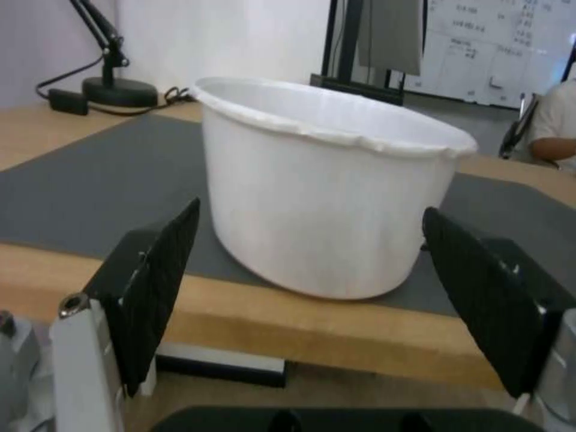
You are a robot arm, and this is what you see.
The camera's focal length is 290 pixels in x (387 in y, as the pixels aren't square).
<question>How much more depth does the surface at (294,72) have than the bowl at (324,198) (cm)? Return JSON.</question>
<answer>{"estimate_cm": 60.0}</answer>
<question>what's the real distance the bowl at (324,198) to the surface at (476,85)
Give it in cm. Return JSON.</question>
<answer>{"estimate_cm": 318.7}</answer>
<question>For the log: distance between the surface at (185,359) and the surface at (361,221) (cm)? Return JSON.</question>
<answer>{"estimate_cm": 113.6}</answer>
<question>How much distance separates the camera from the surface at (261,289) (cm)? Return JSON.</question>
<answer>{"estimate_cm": 22.7}</answer>
